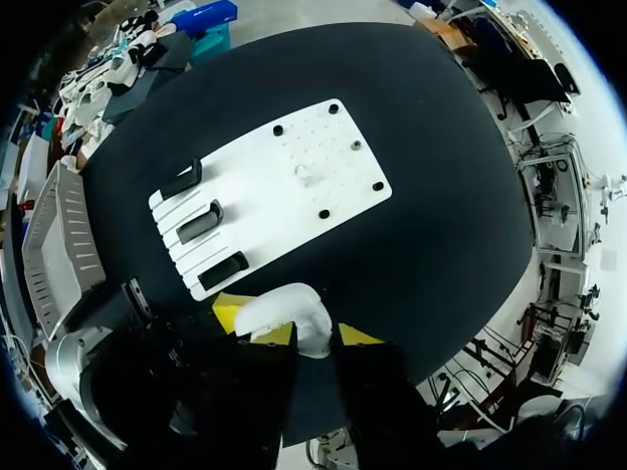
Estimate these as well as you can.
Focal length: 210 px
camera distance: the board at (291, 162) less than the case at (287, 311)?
No
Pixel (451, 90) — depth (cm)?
I'd estimate 28.8 cm.
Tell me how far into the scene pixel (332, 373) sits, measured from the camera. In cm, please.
27.6 cm or so.
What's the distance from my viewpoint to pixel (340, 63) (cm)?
The camera is 25.8 cm from pixel (340, 63).
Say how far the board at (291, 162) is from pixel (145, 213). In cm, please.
Somewhere around 22.1 cm.
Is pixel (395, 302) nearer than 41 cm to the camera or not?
Yes
